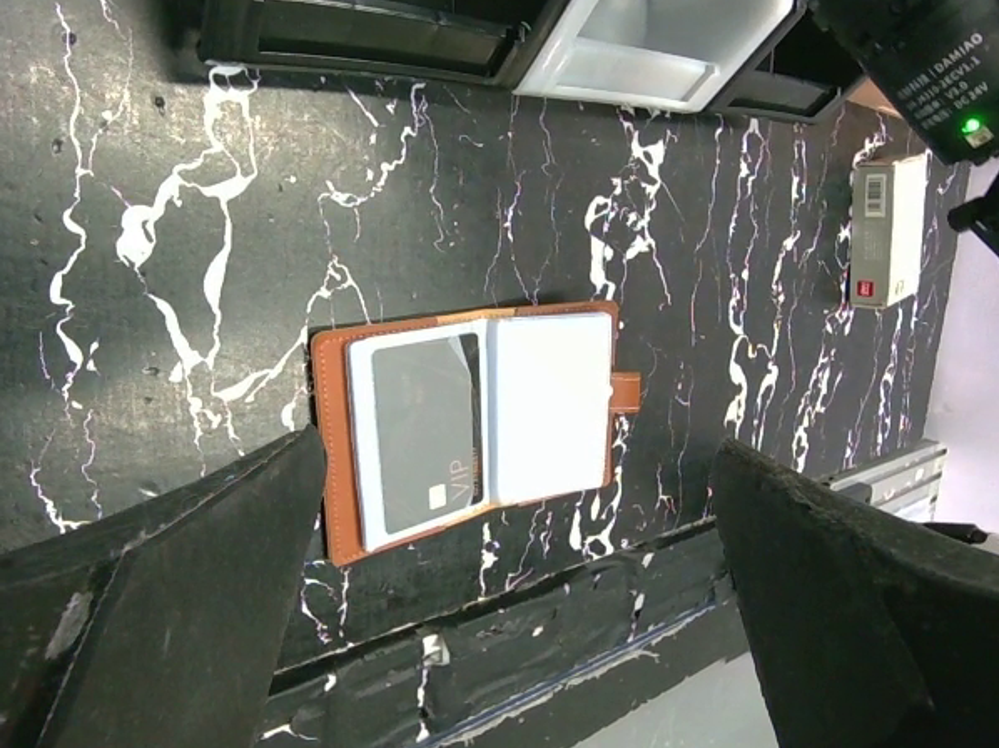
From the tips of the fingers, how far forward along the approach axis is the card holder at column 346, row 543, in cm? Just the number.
3.9

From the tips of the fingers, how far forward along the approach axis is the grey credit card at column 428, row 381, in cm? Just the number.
9.8

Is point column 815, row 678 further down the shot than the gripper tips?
yes

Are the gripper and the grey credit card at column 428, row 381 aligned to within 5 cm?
no

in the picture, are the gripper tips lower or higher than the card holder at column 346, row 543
higher

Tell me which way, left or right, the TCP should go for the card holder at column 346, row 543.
left

